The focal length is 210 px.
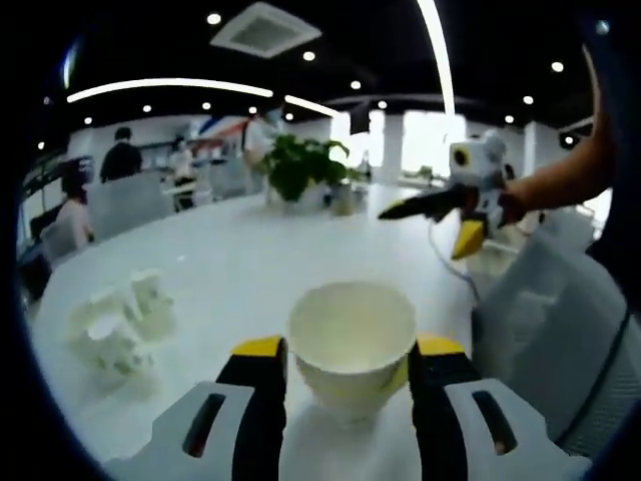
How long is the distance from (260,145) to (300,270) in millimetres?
1268

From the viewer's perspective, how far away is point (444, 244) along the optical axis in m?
0.52

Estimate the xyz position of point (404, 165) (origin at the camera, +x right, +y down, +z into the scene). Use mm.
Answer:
(1521, -1965, 4807)

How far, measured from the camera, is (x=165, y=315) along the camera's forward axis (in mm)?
189

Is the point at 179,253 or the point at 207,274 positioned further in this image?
the point at 179,253

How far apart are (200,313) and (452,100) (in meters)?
4.64

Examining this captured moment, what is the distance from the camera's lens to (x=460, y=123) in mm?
3797

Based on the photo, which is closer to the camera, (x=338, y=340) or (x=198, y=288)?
(x=338, y=340)

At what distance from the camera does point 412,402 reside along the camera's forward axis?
148 millimetres

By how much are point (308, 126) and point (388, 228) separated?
6.26 m

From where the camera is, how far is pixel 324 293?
10.9cm

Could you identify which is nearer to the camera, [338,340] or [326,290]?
[338,340]

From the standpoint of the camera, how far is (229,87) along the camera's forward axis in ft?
8.52

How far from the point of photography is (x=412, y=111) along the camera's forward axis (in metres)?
4.27

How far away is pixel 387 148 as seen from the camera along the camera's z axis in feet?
16.04

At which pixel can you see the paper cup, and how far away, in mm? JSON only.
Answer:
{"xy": [352, 339], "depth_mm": 89}

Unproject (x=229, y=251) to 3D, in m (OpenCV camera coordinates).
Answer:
(-0.260, 0.011, 0.447)

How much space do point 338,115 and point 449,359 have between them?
6.27 m
